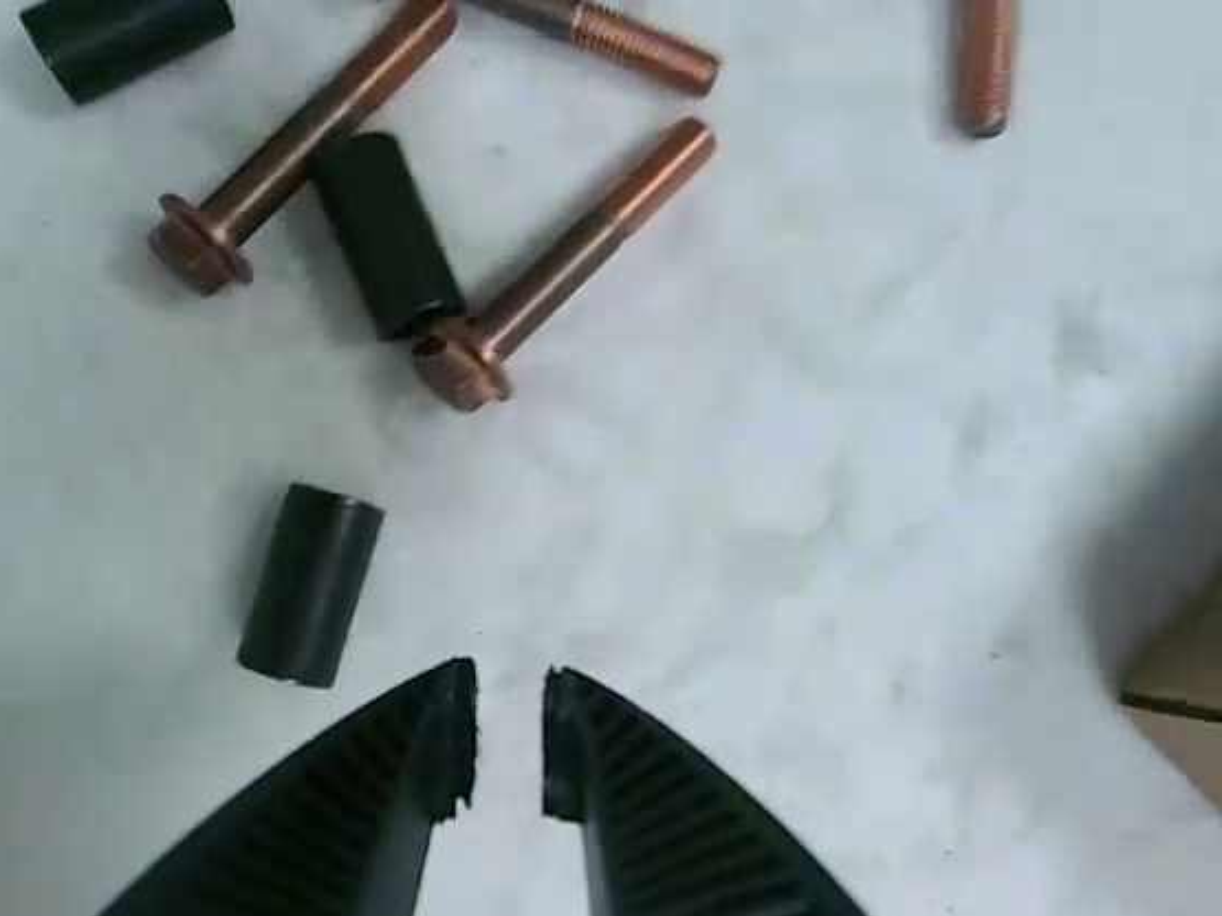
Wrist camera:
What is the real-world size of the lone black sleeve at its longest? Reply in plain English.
Maybe 3.2 cm.
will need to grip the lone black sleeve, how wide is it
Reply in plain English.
Just about 1.7 cm.
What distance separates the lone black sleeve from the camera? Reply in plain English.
Depth: 17.0 cm.
